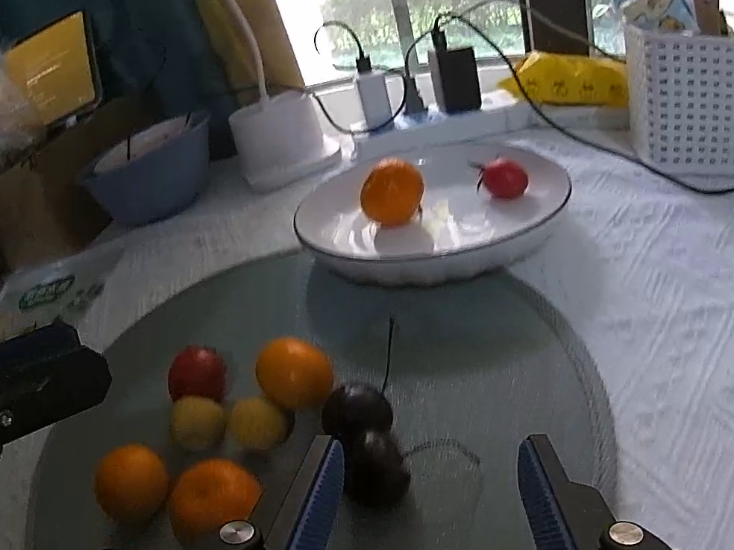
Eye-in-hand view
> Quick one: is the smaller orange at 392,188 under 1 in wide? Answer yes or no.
No.
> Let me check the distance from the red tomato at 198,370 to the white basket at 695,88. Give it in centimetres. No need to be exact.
37 cm.
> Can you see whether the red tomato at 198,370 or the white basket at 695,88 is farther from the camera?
The white basket.
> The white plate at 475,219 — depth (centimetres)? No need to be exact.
29 cm.
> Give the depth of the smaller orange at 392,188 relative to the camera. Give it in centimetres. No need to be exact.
28 cm.
